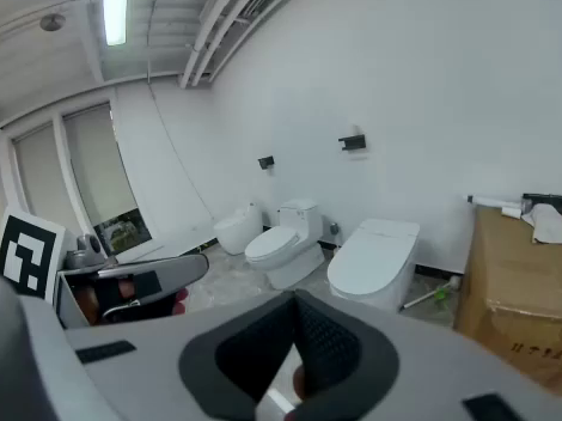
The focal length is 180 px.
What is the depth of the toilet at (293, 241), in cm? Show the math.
True size ≈ 70.4 cm
Endpoints: (265, 272), (319, 215)
Apparent size = sqrt((319 - 265)^2 + (272 - 215)^2) = 79 px
Distance = focal length * true size / apparent size = 180 * 70.4 / 79 = 160.4 cm
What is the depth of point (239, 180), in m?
2.932
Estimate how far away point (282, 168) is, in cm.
196.0
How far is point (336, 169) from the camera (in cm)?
145.2
